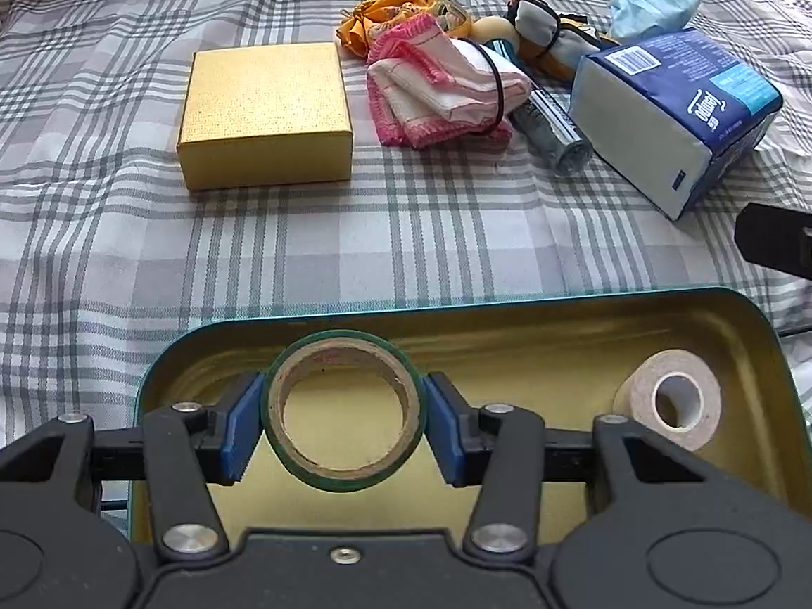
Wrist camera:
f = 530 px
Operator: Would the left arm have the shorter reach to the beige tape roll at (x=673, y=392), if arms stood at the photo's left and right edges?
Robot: No.
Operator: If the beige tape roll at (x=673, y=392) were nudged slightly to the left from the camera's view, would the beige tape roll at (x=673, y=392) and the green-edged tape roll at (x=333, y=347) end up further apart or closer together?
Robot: Closer together.
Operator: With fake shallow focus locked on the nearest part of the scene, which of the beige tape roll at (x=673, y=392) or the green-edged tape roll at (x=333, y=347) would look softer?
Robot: The beige tape roll.
